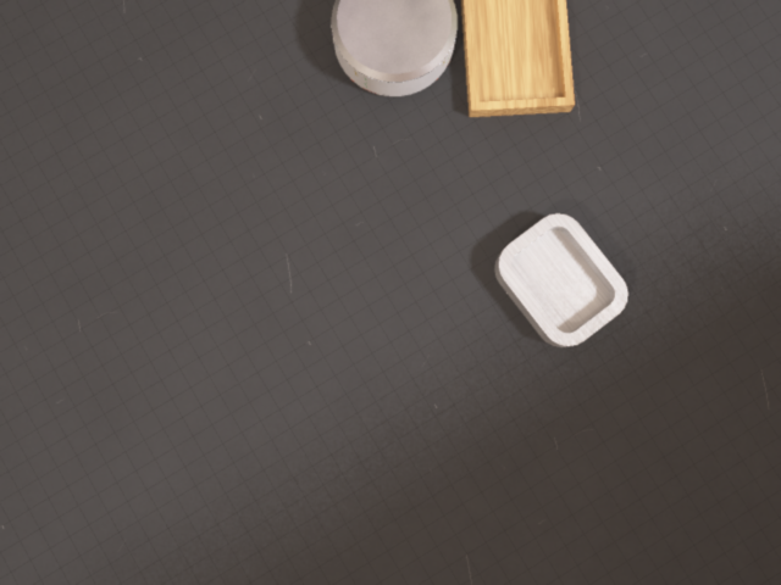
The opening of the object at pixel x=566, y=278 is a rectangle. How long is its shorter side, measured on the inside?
around 1.8in
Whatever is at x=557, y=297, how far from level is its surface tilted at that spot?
around 0 degrees
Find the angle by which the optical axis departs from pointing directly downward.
around 6 degrees
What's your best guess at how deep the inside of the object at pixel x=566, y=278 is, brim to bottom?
around 0.5in
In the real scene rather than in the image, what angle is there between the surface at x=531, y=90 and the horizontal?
around 0 degrees
